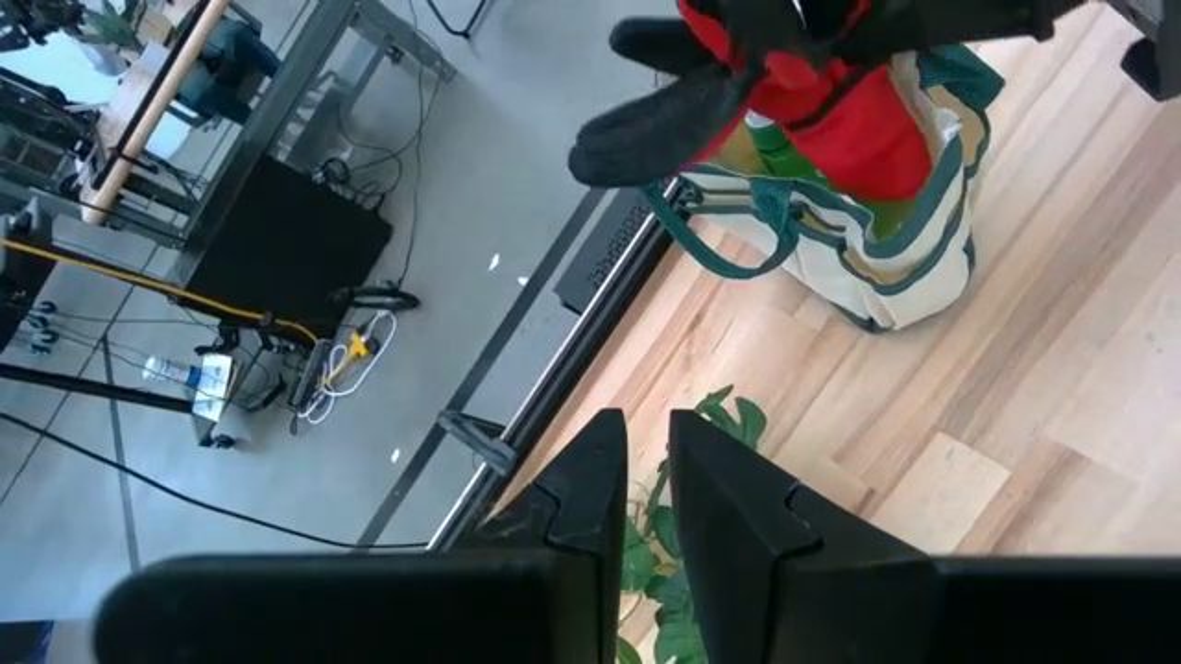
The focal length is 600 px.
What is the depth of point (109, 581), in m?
2.861
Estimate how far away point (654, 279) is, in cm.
51.5
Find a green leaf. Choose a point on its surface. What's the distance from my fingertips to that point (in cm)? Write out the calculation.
Where the fingertips would meet: pixel (651, 442), depth ≈ 11.0 cm
Green leaf: pixel (637, 554), depth ≈ 33.0 cm
Ahead = object depth - fingertip depth = 33.0 - 11.0 = 22.0 cm
Right of the fingertips ≈ 1.3 cm
Down from the fingertips ≈ 10.1 cm
Total distance = √(ahead² + right² + down²) = √(22.0² + 1.3² + 10.1²) = 24.2 cm
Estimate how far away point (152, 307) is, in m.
3.103
